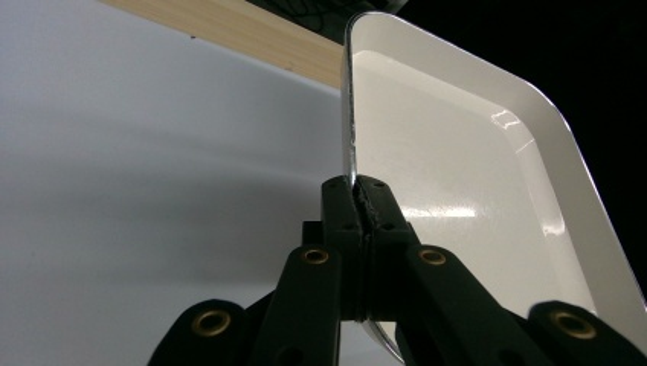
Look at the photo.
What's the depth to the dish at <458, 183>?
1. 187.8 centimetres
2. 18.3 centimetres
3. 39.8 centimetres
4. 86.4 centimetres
2
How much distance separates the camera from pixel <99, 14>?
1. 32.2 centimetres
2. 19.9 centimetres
2
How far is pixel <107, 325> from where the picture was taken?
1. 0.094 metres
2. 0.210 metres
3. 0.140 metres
3
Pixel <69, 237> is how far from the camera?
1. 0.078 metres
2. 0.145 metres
2
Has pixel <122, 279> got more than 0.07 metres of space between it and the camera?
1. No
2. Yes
2
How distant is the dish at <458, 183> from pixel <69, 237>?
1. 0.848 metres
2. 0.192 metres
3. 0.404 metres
2
